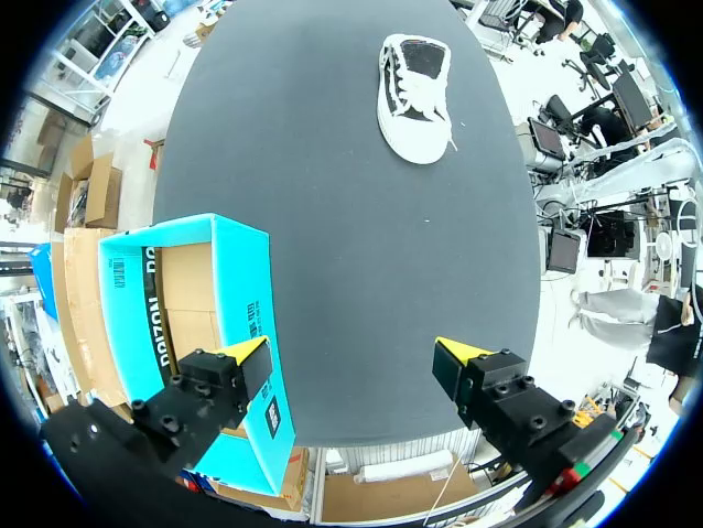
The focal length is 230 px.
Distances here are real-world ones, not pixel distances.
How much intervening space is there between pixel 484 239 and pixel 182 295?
489 millimetres

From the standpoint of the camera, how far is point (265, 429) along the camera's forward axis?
207mm

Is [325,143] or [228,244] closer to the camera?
[228,244]

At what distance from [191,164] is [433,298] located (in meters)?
0.453

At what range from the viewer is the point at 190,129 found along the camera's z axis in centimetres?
30.2

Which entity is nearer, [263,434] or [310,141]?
[263,434]

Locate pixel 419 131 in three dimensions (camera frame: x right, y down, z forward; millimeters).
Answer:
(91, -177, 267)

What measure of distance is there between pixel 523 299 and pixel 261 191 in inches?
18.31

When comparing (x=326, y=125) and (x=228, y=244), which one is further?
(x=326, y=125)

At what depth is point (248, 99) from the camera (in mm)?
302

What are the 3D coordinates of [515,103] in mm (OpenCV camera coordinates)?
(1217, -1191, 1088)

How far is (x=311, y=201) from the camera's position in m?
0.312

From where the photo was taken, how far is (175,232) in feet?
0.652

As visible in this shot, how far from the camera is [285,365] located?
31.9cm

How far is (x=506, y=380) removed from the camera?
64 mm

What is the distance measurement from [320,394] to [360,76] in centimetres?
53.0

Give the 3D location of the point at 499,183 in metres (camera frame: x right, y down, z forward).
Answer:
(0.248, -0.134, 0.316)

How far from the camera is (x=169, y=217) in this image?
0.308 m

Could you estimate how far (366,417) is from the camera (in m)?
0.326

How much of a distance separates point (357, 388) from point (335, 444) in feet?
0.459

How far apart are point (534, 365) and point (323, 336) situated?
1.720 m
